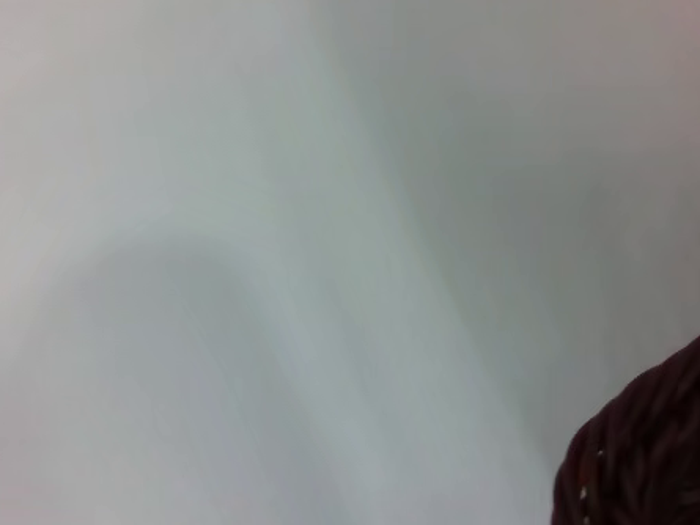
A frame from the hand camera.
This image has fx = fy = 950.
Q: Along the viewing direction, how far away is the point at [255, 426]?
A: Measured from the camera, the point at [255, 426] is 295 mm away.
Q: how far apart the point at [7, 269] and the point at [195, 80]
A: The point at [195, 80] lies at a distance from the point at [7, 269] of about 91 mm.
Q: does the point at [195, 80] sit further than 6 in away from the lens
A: yes
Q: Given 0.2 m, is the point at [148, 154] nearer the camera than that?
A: no
